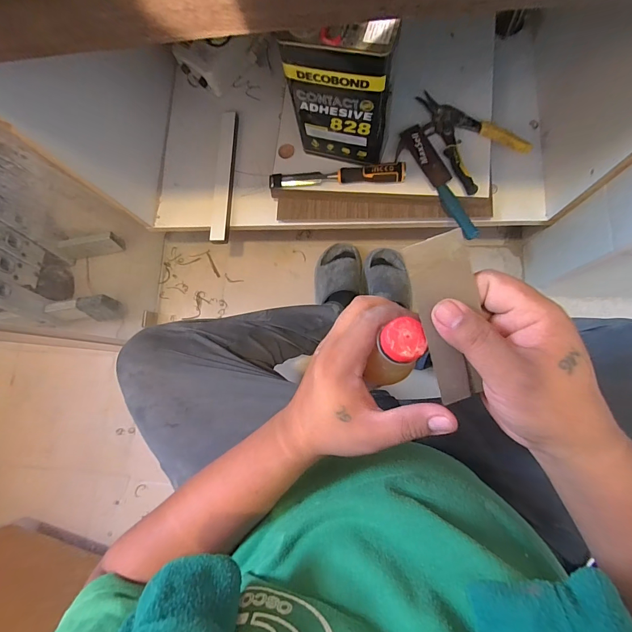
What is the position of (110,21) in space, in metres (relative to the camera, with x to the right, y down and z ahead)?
(-0.191, -0.273, 0.309)

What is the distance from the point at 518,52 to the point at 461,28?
0.461 feet

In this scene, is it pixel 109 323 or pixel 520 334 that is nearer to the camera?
pixel 520 334

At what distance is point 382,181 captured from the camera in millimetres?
660

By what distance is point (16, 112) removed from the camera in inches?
19.48

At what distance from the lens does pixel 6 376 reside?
3.153 ft

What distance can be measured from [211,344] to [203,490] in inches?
9.93

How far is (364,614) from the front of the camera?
0.215 m

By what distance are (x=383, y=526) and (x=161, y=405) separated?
1.086ft

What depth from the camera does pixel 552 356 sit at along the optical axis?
18.9cm

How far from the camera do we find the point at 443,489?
28.7cm

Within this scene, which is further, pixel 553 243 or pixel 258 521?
pixel 553 243

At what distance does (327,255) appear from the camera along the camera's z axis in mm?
828

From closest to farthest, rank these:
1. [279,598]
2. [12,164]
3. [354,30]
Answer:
[279,598], [354,30], [12,164]

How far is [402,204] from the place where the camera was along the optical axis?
687mm

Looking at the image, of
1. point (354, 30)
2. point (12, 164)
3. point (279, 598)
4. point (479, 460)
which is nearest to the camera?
point (279, 598)

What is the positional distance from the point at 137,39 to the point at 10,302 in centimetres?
76.2

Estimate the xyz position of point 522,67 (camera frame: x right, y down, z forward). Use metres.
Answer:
(0.454, -0.546, 0.733)

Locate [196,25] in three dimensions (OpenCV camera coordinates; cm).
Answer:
(-11.5, -27.8, 31.9)

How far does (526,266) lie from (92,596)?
0.932 m

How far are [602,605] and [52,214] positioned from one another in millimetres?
1205

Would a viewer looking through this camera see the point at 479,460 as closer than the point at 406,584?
No

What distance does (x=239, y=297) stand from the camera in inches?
34.77
